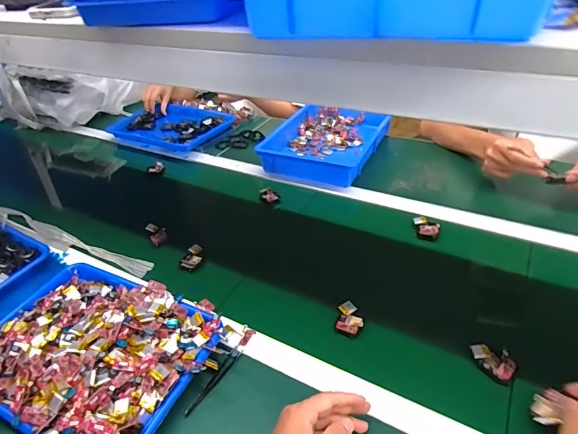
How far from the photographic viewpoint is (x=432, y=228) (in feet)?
2.490

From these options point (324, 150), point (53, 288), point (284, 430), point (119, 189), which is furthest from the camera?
point (119, 189)

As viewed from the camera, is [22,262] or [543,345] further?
[543,345]

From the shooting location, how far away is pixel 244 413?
0.477 metres

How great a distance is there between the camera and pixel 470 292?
1107 mm

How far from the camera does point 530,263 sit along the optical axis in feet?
2.292

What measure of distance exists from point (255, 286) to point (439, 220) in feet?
1.208

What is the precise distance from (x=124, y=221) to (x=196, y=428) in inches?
44.40

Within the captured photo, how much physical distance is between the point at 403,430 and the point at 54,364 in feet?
1.416

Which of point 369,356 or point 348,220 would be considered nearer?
point 369,356

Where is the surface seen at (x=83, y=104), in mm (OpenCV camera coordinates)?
(-632, -343, 1186)

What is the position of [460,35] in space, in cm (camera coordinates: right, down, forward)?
(10.7, -11.5, 26.9)

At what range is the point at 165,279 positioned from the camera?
2.200 ft

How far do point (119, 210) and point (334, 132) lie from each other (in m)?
0.870

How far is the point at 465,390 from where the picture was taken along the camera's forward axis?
525mm

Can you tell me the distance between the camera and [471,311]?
1.105 m

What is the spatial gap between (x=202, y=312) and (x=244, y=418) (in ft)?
0.534

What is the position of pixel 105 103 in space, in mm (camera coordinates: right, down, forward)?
(-583, -359, 1233)

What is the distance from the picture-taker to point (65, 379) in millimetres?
467

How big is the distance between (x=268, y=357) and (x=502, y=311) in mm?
772

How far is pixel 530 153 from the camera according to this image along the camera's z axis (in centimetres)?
80.3

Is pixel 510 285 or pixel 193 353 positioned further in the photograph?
pixel 510 285

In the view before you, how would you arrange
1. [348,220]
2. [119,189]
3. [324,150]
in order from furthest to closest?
[119,189] > [324,150] > [348,220]
